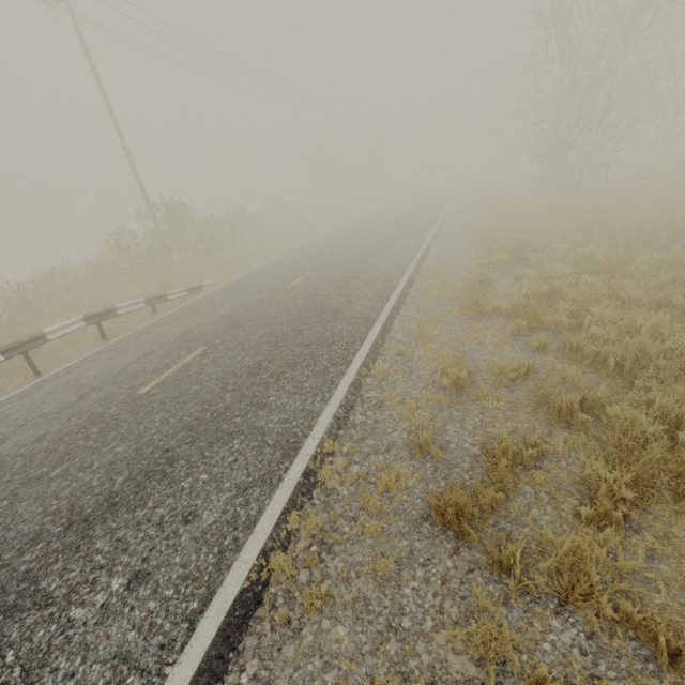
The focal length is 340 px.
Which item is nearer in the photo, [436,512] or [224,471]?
[436,512]

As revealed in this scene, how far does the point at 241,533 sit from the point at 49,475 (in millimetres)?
3039

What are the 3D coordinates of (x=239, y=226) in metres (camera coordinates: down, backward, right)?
(-8.53, -25.17, -7.59)

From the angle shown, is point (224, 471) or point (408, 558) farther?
point (224, 471)

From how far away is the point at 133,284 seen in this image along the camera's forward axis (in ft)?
51.6

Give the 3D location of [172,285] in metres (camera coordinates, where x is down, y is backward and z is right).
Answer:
(-2.40, -14.33, -7.10)

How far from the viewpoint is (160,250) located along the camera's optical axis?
18.0 m

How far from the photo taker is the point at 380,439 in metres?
4.52

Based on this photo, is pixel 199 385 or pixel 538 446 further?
pixel 199 385

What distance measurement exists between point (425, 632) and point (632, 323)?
5682 millimetres

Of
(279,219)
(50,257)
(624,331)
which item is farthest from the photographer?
(50,257)

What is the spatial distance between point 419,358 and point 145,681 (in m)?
5.13

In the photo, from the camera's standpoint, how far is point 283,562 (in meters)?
3.10

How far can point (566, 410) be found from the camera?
4.23 m

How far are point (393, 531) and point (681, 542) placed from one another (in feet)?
7.97

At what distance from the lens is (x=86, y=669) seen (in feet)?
8.35

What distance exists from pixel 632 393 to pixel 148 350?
29.8ft

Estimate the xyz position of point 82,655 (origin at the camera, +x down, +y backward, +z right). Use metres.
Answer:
(2.40, -2.62, -1.99)

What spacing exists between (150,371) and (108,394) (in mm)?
817

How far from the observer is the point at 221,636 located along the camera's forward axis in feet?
8.75

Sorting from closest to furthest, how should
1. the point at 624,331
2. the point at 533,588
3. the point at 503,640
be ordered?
the point at 503,640
the point at 533,588
the point at 624,331

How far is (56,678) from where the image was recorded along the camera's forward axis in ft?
8.26
